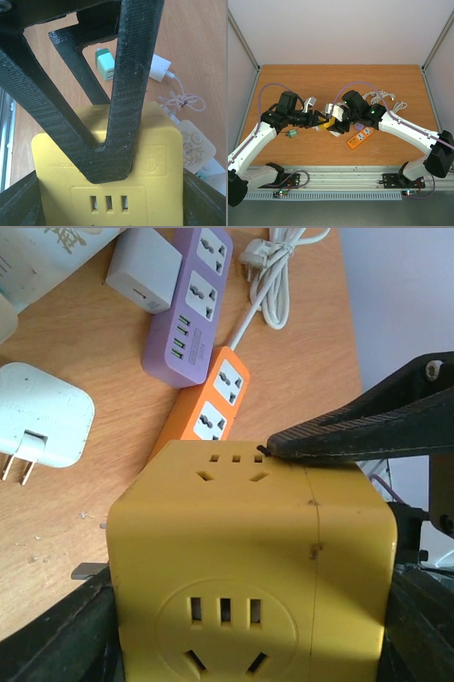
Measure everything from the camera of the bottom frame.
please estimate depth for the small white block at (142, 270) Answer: 28.5 centimetres.
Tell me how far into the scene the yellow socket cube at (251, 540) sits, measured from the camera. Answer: 7.1 centimetres.
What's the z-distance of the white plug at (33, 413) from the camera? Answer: 23.9 centimetres.
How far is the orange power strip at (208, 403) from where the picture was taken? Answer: 33.5 centimetres.
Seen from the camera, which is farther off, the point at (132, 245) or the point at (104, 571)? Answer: The point at (132, 245).
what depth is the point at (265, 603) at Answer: 7.4 centimetres.
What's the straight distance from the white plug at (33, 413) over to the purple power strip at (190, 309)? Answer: 15.7 centimetres.
